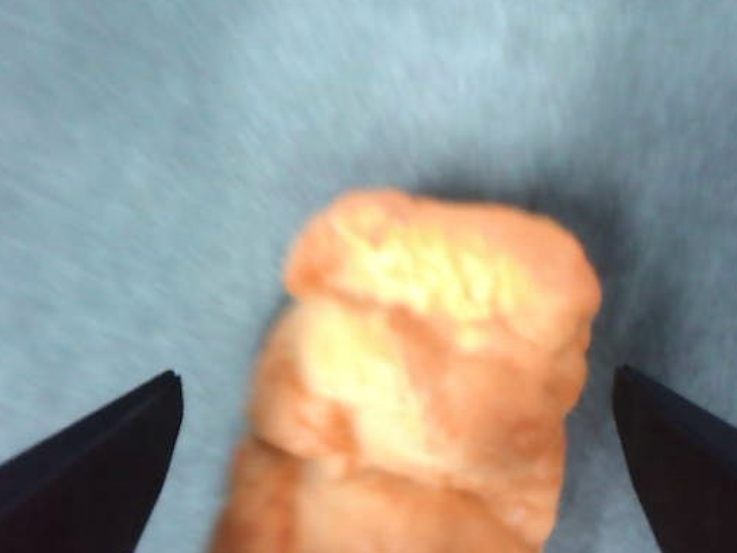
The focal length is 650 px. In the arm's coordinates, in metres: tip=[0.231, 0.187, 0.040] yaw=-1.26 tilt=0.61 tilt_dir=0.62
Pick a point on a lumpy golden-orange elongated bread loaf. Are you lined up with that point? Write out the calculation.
Lumpy golden-orange elongated bread loaf: at (422, 395)
Where the gripper would land if lowered straight down: (402, 390)
Offset right in the image ≈ 0.007 m
Offset up in the image ≈ -0.001 m
Image right, in the arm's axes = (cos(yaw), sin(yaw)) = (cos(-1.26), sin(-1.26)) = (0.306, -0.952)
Image up, in the arm's axes = (-sin(yaw), cos(yaw)) = (0.952, 0.306)
Move = offset right · image right + offset up · image up = 0.007 · (0.306, -0.952) + (-0.001) · (0.952, 0.306) = (0.001, -0.007) m
Goal = tip + move = (0.231, 0.187) + (0.001, -0.007) = (0.232, 0.180) m
Distance to move = √(0.001² + (-0.007)²) = 0.007 m
Lined up (within 0.02 m)? 0.007 < 0.02, so yes
